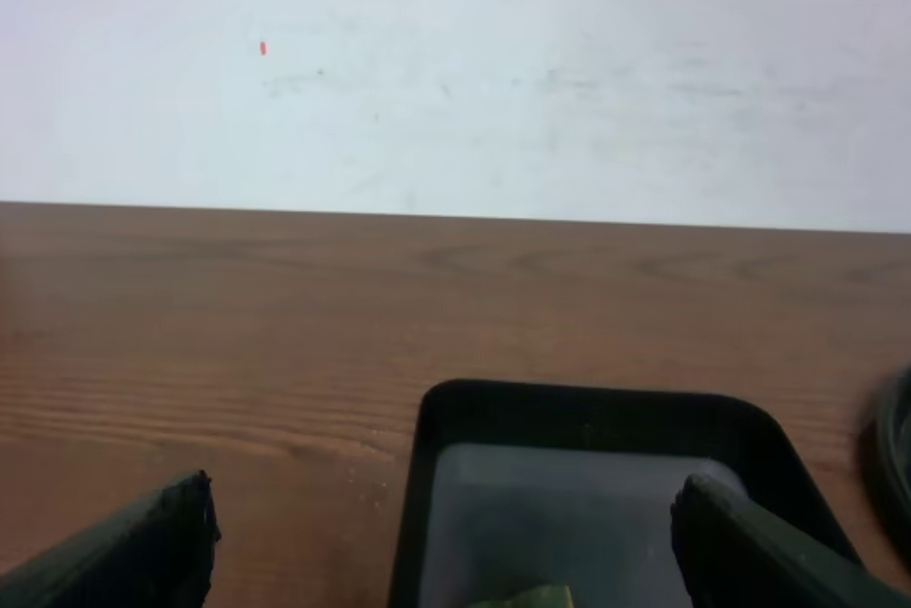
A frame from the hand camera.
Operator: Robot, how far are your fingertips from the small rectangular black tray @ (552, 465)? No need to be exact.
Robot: About 23 cm
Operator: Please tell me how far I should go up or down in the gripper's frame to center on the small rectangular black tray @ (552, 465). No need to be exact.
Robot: 15 cm down
